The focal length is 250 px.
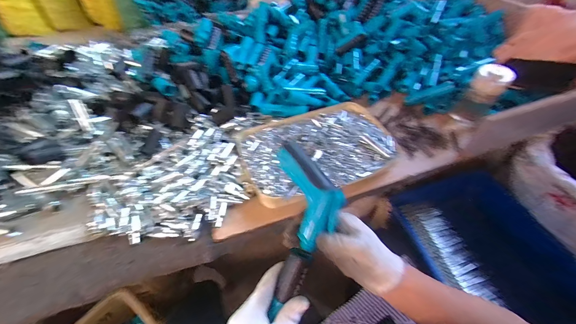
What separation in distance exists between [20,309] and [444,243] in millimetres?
927

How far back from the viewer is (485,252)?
28.02 inches

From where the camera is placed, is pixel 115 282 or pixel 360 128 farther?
pixel 360 128

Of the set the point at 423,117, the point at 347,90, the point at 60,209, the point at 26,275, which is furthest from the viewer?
the point at 347,90

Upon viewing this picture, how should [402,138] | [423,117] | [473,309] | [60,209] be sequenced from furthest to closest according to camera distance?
[423,117] > [402,138] > [60,209] > [473,309]

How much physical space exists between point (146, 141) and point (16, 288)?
0.340 m

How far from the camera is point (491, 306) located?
1.118 feet

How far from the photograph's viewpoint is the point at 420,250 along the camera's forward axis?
646mm

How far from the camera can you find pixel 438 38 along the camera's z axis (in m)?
0.820

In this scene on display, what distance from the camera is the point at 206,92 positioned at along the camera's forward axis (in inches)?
26.68

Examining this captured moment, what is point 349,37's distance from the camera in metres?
0.820

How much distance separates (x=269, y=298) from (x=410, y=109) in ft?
2.228

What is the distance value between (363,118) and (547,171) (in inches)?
19.59

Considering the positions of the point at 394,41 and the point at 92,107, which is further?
the point at 394,41

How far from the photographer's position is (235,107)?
671 millimetres

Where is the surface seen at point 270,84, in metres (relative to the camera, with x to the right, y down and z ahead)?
(-0.050, -0.228, 0.723)

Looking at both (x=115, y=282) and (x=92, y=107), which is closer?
(x=115, y=282)

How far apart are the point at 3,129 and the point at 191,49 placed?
461 millimetres

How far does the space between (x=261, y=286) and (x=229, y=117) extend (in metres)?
0.454

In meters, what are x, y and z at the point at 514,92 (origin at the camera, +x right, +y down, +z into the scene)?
(0.690, -0.211, 0.751)

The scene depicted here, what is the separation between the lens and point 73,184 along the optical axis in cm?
53.4

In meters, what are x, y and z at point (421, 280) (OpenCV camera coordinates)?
(0.177, 0.157, 0.328)

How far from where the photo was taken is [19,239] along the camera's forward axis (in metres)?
0.473
